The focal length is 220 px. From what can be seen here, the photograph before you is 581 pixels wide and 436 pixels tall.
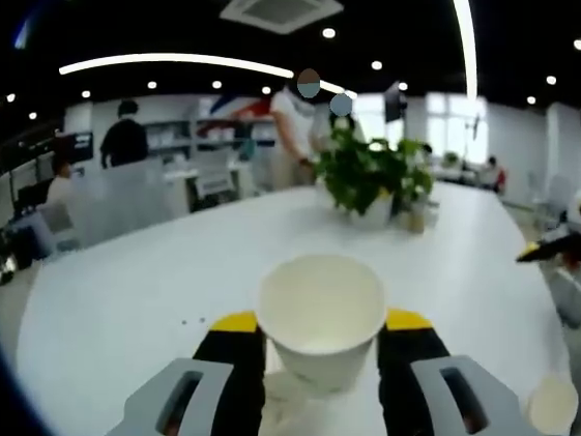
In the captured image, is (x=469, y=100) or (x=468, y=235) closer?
(x=468, y=235)

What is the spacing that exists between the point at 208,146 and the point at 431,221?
16.644ft

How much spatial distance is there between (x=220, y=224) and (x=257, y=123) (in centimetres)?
510.1

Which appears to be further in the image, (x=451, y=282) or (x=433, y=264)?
(x=433, y=264)

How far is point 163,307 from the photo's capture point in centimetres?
33.5

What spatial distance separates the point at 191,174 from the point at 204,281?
2.392 m

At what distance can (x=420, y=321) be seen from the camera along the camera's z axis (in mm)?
74

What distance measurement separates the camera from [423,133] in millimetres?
4358

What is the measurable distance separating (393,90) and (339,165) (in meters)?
1.654

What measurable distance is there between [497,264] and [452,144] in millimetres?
5104

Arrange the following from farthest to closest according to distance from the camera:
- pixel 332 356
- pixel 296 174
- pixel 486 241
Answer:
pixel 296 174 > pixel 486 241 > pixel 332 356

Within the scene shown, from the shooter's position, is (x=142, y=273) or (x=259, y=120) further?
(x=259, y=120)

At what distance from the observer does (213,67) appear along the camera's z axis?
411.5 centimetres

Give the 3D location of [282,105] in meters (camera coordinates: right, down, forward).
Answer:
(-0.068, -0.740, 1.321)

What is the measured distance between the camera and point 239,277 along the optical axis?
17.37 inches

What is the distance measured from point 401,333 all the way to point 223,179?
283.7 centimetres

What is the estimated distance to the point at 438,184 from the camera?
1425 millimetres

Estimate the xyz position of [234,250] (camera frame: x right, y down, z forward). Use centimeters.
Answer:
(-14.7, 8.3, 56.1)

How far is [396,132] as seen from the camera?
15.104ft

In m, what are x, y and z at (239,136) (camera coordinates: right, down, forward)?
(-1.124, -1.753, 4.470)

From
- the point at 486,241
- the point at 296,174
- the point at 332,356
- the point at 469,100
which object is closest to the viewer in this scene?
the point at 332,356

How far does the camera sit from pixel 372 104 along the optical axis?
493.1cm

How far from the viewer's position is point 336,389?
0.314 feet
